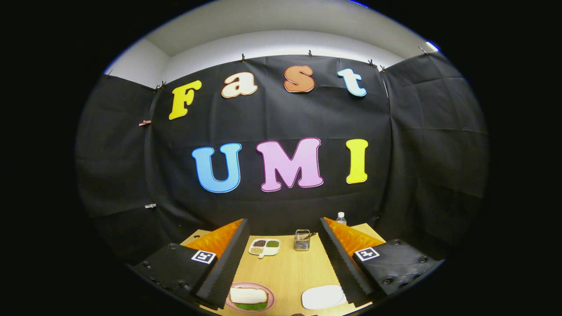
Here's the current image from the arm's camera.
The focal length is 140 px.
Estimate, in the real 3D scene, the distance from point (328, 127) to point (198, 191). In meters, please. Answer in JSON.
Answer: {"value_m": 0.927}
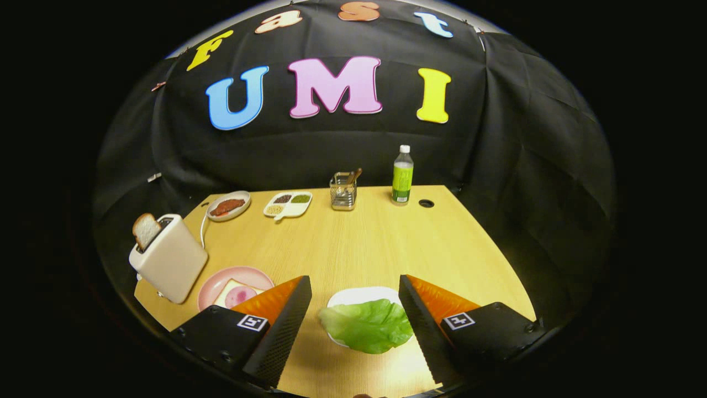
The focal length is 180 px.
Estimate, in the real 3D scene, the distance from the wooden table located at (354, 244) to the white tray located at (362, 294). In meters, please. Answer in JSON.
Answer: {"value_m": 0.161}
